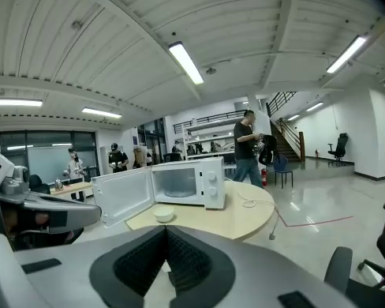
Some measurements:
Query: Find which of the surface at (128, 104) and the bowl seen at (165, 216) lies farther from the camera.
Result: The surface at (128, 104), by depth.
Query: Find which of the surface at (153, 136) and the surface at (147, 111) lies farther from the camera.
Result: The surface at (153, 136), by depth.
Query: Find which of the surface at (267, 101) and the surface at (90, 81) lies farther from the camera.
Result: The surface at (267, 101), by depth.
Query: Depth to the surface at (201, 150), please.
Result: About 3.96 meters from the camera.
Query: What distance separates the surface at (277, 181) from the camera?
Result: Somewhere near 3.09 meters.
Query: Not the pixel distance, the real one: how far is the surface at (90, 81) from the bowl seen at (165, 216)?
Result: Around 2.94 meters.
